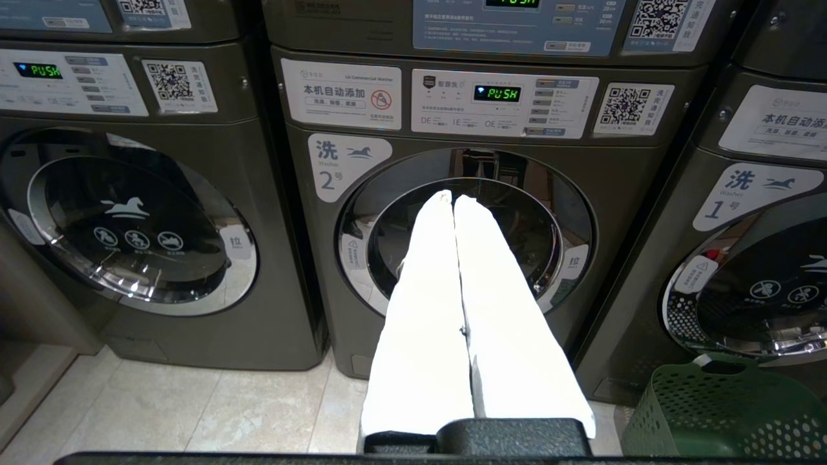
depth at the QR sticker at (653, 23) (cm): 57.6
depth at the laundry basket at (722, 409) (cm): 112.7
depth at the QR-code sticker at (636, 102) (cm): 65.6
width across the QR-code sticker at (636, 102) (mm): 102
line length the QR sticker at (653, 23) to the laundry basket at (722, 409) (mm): 1061
